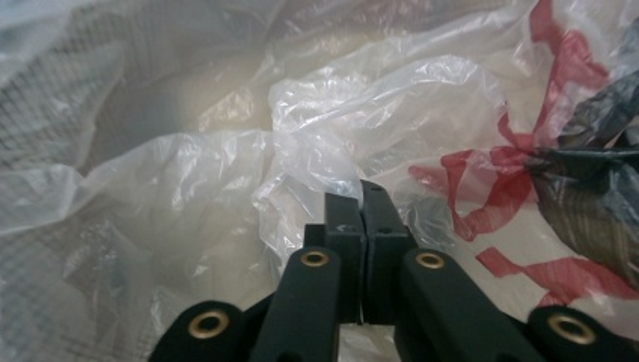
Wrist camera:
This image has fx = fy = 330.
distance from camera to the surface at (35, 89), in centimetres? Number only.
10

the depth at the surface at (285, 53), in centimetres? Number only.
17

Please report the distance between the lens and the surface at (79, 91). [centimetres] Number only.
11

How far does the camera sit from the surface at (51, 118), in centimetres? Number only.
10

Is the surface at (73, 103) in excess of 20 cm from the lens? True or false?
false

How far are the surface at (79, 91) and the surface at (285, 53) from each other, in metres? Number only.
0.10

